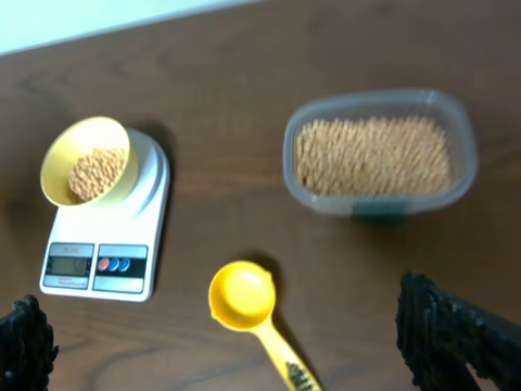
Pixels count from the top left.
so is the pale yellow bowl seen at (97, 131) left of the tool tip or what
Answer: yes
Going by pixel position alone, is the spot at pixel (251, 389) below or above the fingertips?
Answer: below
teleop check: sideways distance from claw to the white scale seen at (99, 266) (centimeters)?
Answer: 13.4 cm left
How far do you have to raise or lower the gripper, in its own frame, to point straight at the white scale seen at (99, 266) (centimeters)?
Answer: 18.0 cm down
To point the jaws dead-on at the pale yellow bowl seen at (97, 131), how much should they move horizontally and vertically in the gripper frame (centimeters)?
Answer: 14.3 cm left; 4.0 cm down
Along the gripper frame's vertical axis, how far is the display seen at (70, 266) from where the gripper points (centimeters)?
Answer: 18.8 cm down
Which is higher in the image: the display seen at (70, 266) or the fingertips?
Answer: the display seen at (70, 266)
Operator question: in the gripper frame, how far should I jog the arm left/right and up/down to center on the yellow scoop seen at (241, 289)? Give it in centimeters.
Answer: 3.0 cm right; 16.4 cm down
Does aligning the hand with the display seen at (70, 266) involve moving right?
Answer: no
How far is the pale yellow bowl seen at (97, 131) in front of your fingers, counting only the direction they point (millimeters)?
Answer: 355 mm
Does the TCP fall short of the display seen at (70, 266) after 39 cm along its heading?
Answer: no
